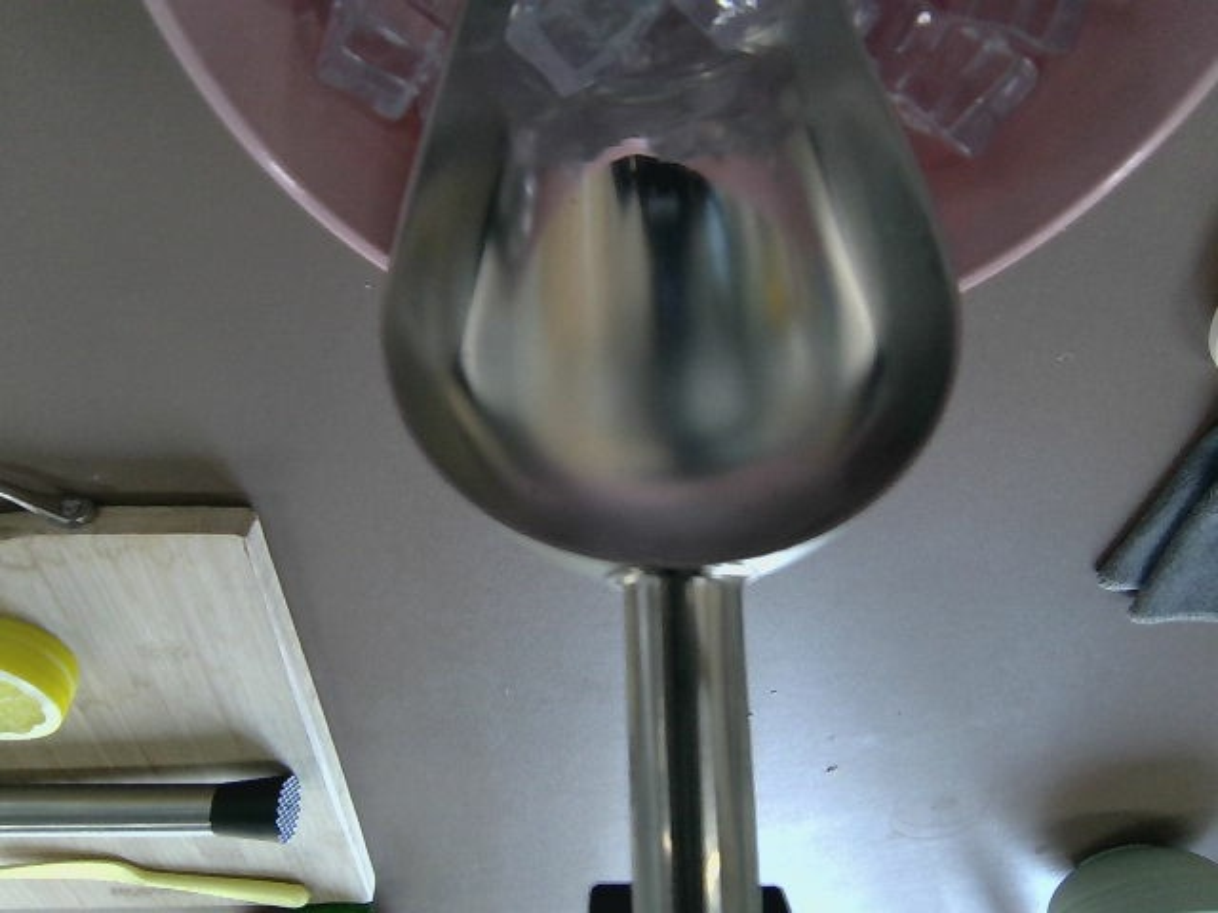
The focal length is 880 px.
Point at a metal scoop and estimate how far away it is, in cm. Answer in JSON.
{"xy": [670, 312], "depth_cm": 13.0}
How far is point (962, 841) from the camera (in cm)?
55.8
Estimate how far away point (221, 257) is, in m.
0.28
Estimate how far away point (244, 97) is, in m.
0.16
